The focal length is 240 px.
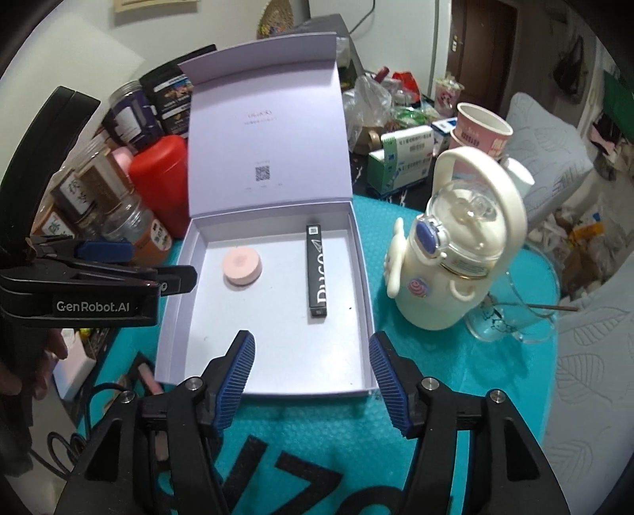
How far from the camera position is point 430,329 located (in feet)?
0.801

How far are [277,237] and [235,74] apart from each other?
0.267m

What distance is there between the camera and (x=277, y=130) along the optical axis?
0.919 feet

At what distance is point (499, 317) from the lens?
0.622ft

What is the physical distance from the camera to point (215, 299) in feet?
0.987

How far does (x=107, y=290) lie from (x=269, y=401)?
8.33 inches

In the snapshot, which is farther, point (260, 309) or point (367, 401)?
point (260, 309)

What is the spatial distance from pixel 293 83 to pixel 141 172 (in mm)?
242

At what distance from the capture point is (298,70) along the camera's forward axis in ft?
0.857

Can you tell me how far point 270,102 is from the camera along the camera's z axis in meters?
0.272

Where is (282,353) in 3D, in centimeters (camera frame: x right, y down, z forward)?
(-3.3, 9.3, 26.0)

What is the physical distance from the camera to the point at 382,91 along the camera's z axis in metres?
0.328

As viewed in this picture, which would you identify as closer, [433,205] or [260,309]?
[433,205]

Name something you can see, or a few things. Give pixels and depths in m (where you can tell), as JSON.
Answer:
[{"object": "clear glass", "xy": [499, 321]}, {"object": "round pink compact", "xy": [243, 266], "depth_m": 0.298}, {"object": "cream character bottle", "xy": [456, 254], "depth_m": 0.151}, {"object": "long black stick box", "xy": [316, 271], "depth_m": 0.281}, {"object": "lilac box", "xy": [359, 263]}]

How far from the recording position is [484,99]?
2159 mm

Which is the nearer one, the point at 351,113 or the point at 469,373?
the point at 469,373

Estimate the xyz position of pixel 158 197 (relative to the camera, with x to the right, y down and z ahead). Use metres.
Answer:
(-0.221, -0.105, 0.290)

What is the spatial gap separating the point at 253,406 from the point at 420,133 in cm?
43.7
